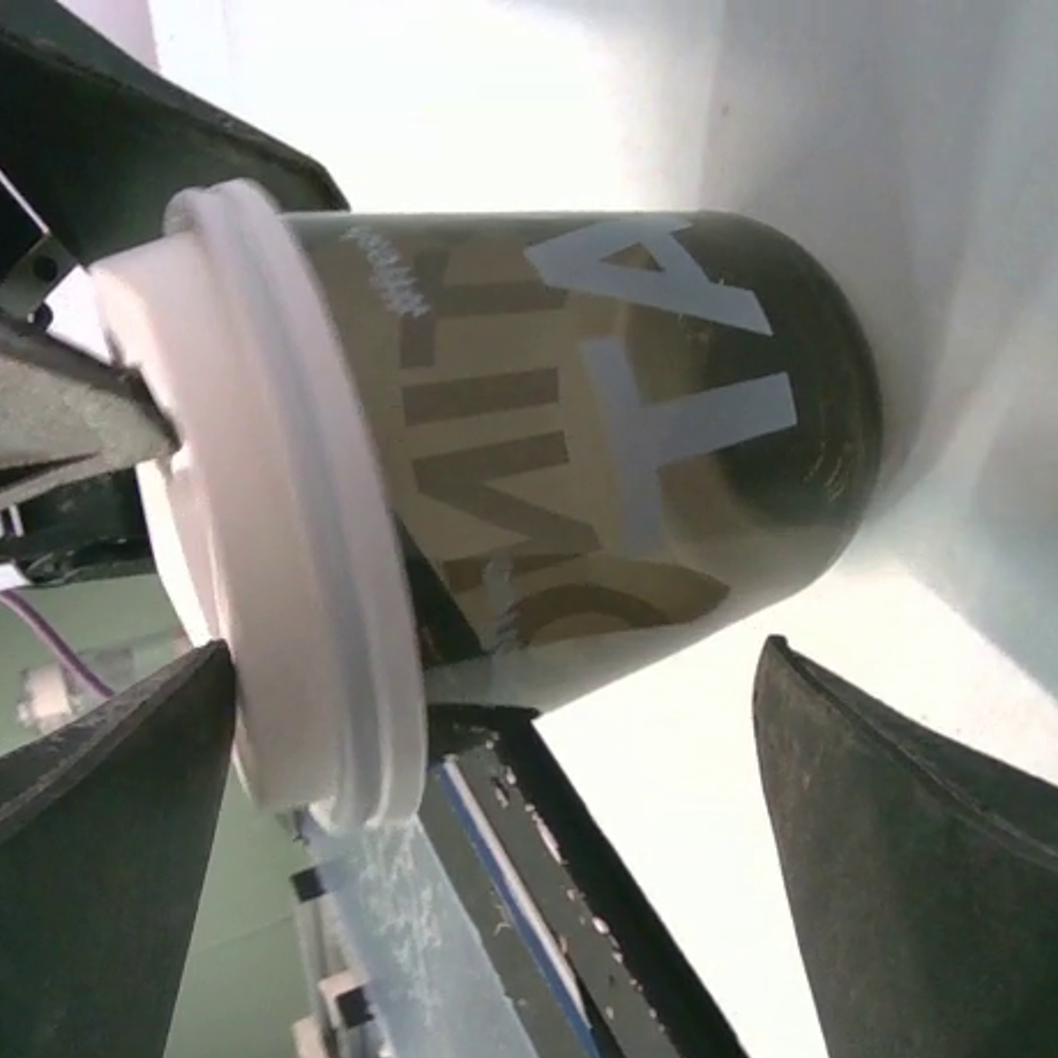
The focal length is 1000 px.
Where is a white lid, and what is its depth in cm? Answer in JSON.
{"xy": [275, 547], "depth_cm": 10.7}
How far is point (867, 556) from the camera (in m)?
0.17
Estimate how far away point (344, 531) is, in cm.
10.8
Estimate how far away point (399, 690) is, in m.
0.11
